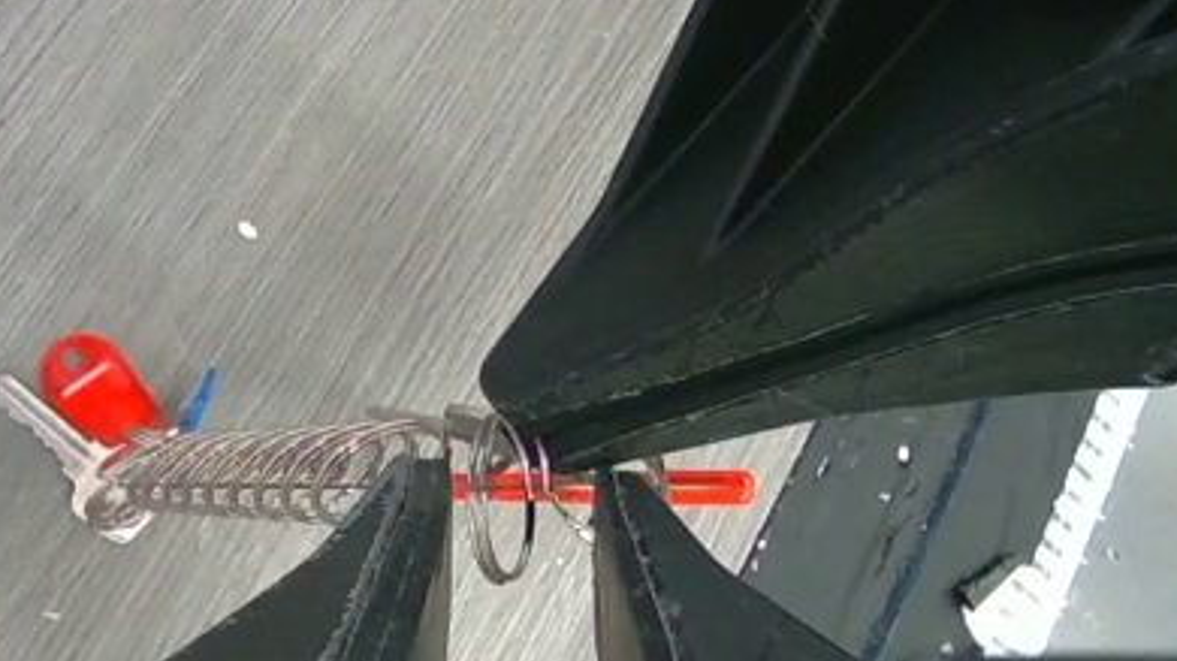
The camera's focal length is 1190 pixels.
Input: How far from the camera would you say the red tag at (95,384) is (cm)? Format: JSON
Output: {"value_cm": 31.0}
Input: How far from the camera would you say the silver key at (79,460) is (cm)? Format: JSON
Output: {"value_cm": 30.8}
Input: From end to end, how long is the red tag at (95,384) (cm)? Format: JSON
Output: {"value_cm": 3.1}
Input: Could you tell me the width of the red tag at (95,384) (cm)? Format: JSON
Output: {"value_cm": 2.1}
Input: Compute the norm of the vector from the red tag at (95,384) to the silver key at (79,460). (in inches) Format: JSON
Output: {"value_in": 0.8}
